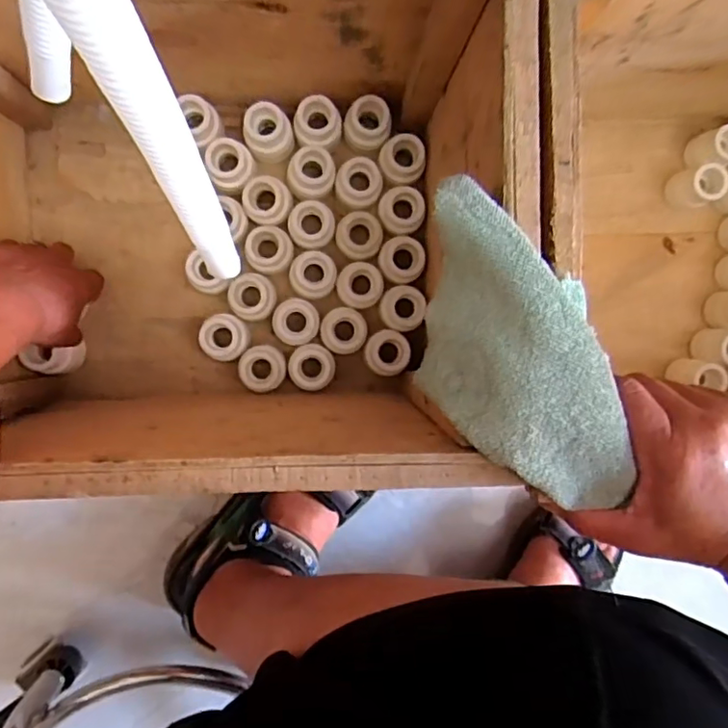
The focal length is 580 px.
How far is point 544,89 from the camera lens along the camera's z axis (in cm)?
31.1

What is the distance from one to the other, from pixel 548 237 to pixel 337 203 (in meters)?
0.28

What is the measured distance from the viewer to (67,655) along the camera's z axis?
0.54m

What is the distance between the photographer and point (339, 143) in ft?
1.81

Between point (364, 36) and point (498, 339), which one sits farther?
point (364, 36)

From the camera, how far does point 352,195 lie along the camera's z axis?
52.5 cm

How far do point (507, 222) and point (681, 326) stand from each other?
0.41 meters

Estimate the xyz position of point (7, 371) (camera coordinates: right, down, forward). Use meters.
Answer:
(-0.307, 0.006, 0.497)

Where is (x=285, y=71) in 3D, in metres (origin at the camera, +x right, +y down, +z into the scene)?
(-0.065, -0.243, 0.481)

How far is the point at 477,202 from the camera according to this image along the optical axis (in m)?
0.31

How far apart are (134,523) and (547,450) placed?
0.44m

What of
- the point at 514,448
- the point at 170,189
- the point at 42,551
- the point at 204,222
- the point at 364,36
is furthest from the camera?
the point at 42,551

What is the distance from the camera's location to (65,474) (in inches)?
11.93

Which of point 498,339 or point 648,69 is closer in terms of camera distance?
point 498,339

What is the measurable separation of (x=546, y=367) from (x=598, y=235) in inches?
14.28

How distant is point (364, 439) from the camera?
0.35m

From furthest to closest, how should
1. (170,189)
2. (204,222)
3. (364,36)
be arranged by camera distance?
(364,36), (204,222), (170,189)

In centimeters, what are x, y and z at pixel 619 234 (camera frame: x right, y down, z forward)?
(26.0, -13.2, 59.0)

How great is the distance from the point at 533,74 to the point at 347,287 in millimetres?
269

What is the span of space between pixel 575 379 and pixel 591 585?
342 mm

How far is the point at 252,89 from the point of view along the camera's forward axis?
506 millimetres

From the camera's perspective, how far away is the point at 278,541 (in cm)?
48.8

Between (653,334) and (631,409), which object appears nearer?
(631,409)
